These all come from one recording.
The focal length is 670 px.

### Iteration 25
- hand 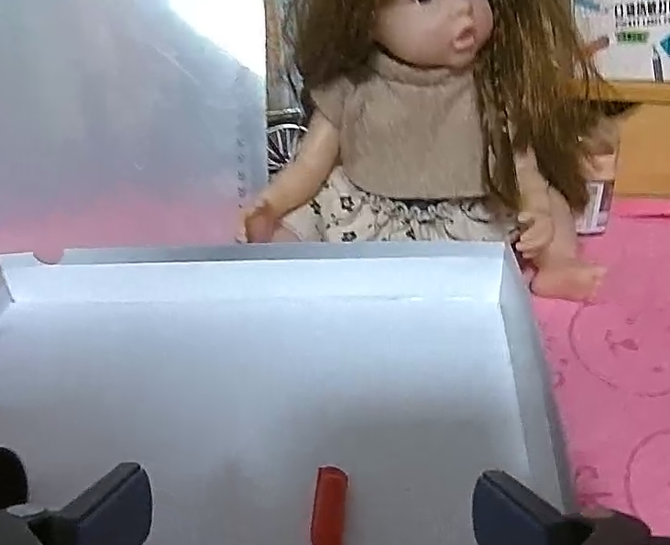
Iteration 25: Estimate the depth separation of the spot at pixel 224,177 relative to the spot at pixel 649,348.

96 millimetres.


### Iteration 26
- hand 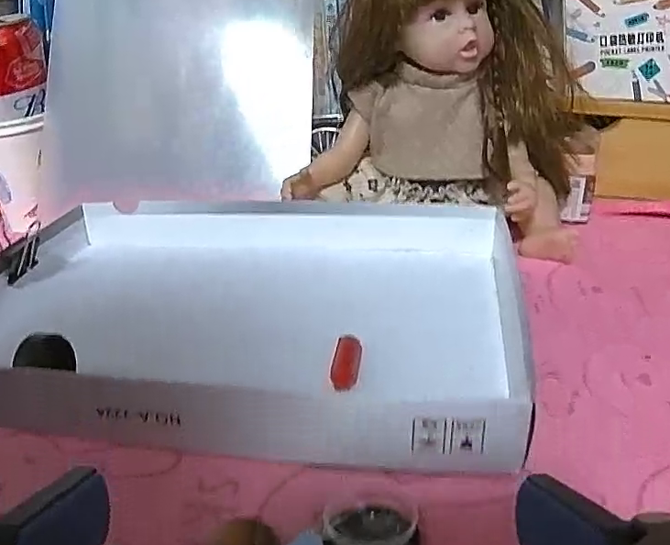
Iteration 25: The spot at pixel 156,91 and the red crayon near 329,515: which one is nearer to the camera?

The red crayon near 329,515.

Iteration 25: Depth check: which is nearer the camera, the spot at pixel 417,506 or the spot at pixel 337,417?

The spot at pixel 417,506.

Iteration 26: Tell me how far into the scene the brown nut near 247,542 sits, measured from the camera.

201 millimetres.

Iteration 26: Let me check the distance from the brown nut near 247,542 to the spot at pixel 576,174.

387 millimetres.

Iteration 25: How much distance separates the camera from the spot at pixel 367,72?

380 millimetres.

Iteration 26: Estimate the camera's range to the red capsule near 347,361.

311 millimetres.

